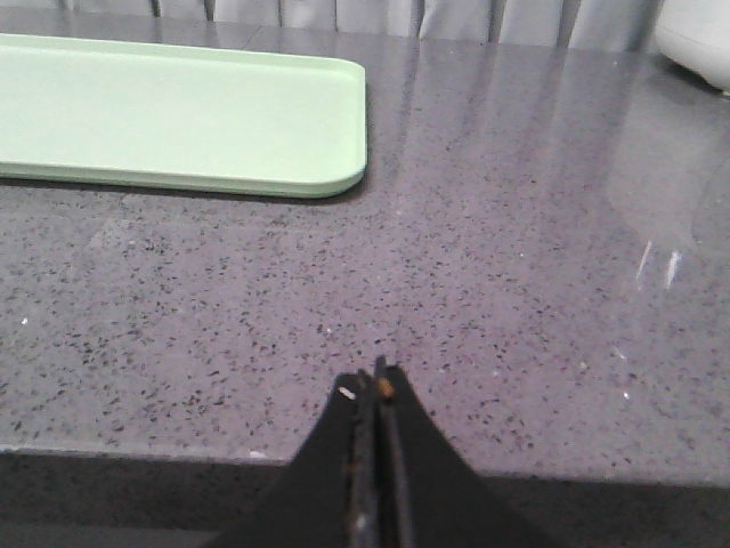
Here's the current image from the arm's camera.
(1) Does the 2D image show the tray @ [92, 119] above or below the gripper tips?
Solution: above
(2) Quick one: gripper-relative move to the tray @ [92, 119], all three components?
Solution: 7.3 inches left, 1.0 inches up and 11.4 inches forward
